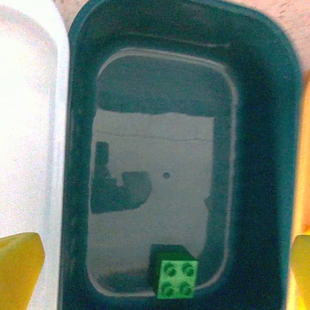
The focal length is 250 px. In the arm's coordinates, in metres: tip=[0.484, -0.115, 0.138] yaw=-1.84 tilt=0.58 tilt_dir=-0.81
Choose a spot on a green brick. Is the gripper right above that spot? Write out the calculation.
Green brick: at (174, 280)
Where the gripper would land: (120, 197)
Gap right in the image ~ 0.041 m
Gap up in the image ~ -0.065 m
Image right, in the arm's axes = (cos(yaw), sin(yaw)) = (cos(-1.84), sin(-1.84)) = (-0.266, -0.964)
Image up, in the arm's axes = (-sin(yaw), cos(yaw)) = (0.964, -0.266)
Move = gap right * image right + gap up * image up = 0.041 * (-0.266, -0.964) + (-0.065) * (0.964, -0.266) = (-0.074, -0.022) m
Target = tip + move = (0.484, -0.115) + (-0.074, -0.022) = (0.410, -0.137) m
Distance to move = sqrt((-0.074)**2 + (-0.022)**2) = 0.077 m
Lined up (within 0.02 m)? 0.077 >= 0.02, so no
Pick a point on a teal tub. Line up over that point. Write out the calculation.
Teal tub: at (266, 97)
Where the gripper would land: (120, 197)
Gap right in the image ~ 0.115 m
Gap up in the image ~ 0.084 m
Image right, in the arm's axes = (cos(yaw), sin(yaw)) = (cos(-1.84), sin(-1.84)) = (-0.266, -0.964)
Image up, in the arm's axes = (-sin(yaw), cos(yaw)) = (0.964, -0.266)
Move = gap right * image right + gap up * image up = 0.115 * (-0.266, -0.964) + 0.084 * (0.964, -0.266) = (0.050, -0.133) m
Target = tip + move = (0.484, -0.115) + (0.050, -0.133) = (0.534, -0.248) m
Distance to move = sqrt(0.050**2 + (-0.133)**2) = 0.142 m
Lined up before the move (within 0.02 m)? 0.142 >= 0.02, so no
